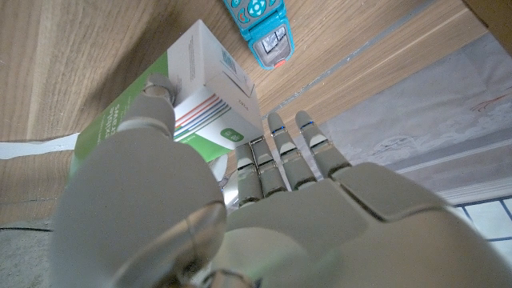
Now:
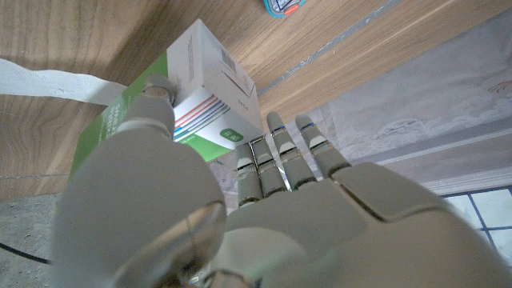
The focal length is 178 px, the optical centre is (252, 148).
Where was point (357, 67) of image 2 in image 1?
[348, 92]
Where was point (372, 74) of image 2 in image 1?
[364, 96]
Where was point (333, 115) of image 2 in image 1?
[331, 133]
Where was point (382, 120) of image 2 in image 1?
[377, 137]
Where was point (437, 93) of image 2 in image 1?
[424, 112]
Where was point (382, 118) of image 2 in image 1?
[377, 136]
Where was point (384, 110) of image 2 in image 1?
[378, 128]
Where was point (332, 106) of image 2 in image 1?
[330, 125]
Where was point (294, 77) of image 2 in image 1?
[291, 104]
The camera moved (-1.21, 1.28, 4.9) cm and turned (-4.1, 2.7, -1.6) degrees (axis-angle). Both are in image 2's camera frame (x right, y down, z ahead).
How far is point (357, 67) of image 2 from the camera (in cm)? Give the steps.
Match in image 1: (348, 92)
Lens distortion: small, but non-square pixels can throw off triangulation
Estimated depth ≈ 40.5 cm
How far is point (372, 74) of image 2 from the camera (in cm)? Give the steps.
Match in image 1: (364, 96)
Lens distortion: small, but non-square pixels can throw off triangulation
Estimated depth ≈ 46.2 cm
